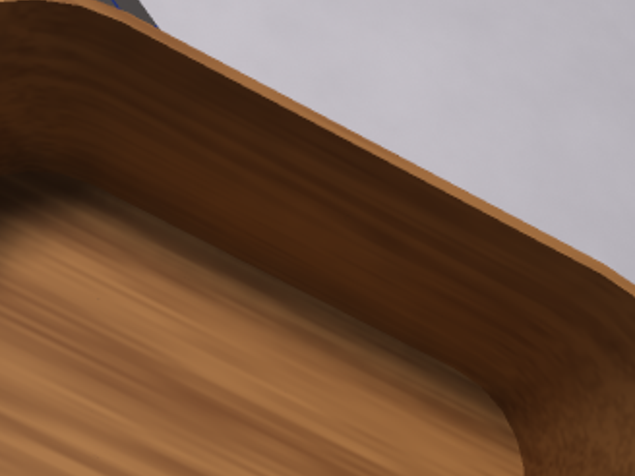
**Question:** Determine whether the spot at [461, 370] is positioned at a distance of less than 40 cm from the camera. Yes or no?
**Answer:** yes

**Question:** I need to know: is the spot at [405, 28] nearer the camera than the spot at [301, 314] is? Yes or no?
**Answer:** no

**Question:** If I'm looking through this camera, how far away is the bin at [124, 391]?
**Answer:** The z-distance from the camera to the bin at [124, 391] is 22.4 cm.

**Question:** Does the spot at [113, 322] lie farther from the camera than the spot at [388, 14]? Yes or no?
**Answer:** no

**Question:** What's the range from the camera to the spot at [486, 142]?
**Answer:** The distance from the camera to the spot at [486, 142] is 34.7 cm.

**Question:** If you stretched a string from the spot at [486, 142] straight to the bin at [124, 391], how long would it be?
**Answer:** As the crow flies, the spot at [486, 142] to the bin at [124, 391] is 20.4 cm.

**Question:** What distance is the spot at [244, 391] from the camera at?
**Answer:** From where the picture was taken, the spot at [244, 391] is about 23.9 cm away.

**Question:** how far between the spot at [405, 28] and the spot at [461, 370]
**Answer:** In the real scene, the spot at [405, 28] and the spot at [461, 370] are separated by 17.4 cm, point to point.

